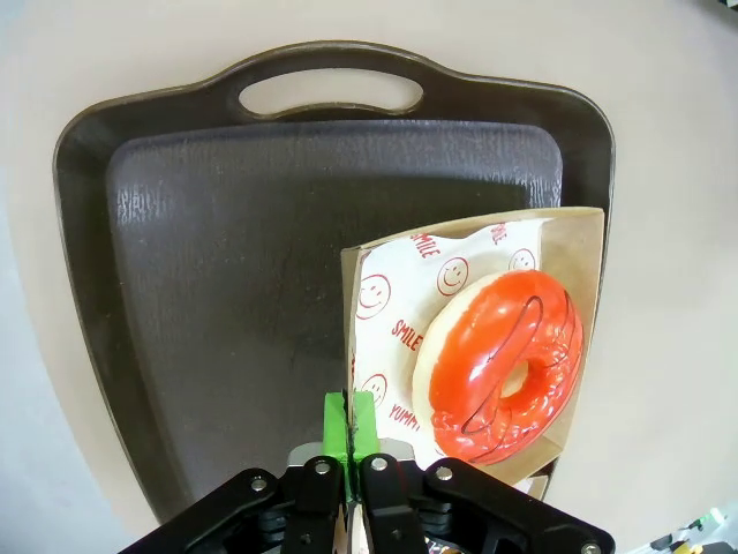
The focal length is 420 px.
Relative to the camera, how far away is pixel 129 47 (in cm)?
17.5

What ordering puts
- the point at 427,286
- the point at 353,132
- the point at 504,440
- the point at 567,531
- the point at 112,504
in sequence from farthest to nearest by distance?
1. the point at 112,504
2. the point at 353,132
3. the point at 504,440
4. the point at 427,286
5. the point at 567,531

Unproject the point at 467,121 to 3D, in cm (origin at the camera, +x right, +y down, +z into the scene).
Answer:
(5.5, -8.5, 20.1)

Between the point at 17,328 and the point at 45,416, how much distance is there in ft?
0.245

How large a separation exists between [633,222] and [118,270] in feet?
1.047

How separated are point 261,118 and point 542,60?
157 mm

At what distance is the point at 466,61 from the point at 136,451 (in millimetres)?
313

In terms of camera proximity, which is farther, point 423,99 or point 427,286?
point 423,99

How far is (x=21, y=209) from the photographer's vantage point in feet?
0.644

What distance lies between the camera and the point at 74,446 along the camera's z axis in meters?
0.256

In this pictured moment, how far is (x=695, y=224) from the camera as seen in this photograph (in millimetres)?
235

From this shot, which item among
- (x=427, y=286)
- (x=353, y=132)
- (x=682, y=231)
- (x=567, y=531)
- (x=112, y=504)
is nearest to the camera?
(x=567, y=531)

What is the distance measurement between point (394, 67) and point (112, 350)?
21.8cm

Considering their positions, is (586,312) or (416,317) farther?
(586,312)

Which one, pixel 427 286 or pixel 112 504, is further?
pixel 112 504

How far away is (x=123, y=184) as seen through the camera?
197mm

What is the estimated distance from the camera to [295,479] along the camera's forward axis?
97 mm

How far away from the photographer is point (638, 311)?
0.831 feet

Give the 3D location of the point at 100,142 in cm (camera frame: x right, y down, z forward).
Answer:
(-13.7, -7.5, 18.2)

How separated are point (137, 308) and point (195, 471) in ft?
0.418

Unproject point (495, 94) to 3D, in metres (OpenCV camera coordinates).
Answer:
(0.065, -0.092, 0.181)

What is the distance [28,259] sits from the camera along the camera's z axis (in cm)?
20.7

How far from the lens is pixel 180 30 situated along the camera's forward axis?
0.176 m
